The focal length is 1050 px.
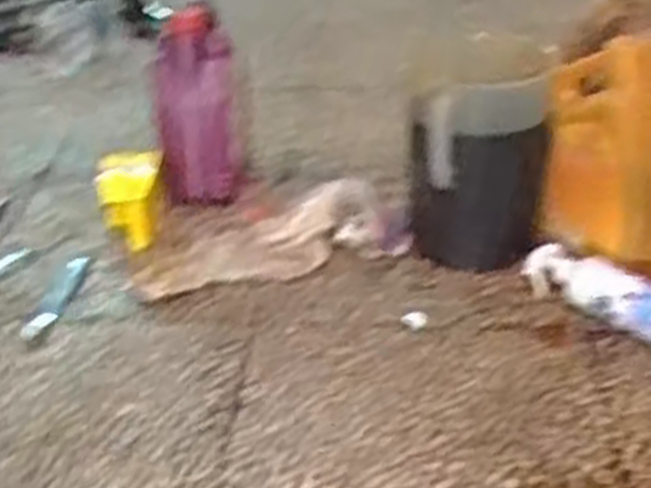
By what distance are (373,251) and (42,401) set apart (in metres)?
0.465

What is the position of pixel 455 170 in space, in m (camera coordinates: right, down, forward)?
(0.150, -0.085, 1.222)

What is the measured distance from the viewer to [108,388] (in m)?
1.120

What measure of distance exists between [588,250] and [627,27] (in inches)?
11.79

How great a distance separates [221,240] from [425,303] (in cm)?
28.9

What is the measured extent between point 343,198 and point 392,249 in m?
0.092

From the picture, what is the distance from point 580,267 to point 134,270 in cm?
54.7

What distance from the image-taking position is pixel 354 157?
1.677 m

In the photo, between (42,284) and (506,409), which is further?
(42,284)

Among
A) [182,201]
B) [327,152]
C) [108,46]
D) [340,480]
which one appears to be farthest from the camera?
[108,46]

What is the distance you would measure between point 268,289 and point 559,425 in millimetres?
399

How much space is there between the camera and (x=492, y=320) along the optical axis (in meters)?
1.222

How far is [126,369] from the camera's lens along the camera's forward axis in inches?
44.98

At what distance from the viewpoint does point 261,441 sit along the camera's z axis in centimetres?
104.8

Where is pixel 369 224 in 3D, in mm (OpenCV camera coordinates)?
(56, -25, 1357)

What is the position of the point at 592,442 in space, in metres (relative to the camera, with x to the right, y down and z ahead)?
(0.265, 0.197, 1.040)

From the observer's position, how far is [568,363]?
3.764ft

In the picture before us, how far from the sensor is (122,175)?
1.417 metres

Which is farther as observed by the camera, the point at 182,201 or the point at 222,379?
the point at 182,201

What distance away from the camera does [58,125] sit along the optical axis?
5.904 ft

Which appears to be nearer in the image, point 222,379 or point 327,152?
point 222,379

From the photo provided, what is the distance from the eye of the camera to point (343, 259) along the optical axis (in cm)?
133.3

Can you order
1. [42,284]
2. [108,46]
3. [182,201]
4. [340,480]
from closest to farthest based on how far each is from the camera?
1. [340,480]
2. [42,284]
3. [182,201]
4. [108,46]
